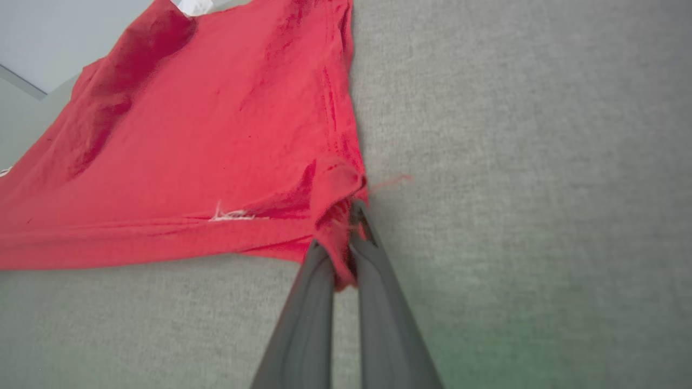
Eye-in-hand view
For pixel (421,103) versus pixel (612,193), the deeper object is pixel (421,103).
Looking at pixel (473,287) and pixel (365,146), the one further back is pixel (365,146).
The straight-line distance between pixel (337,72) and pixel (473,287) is 13 cm.
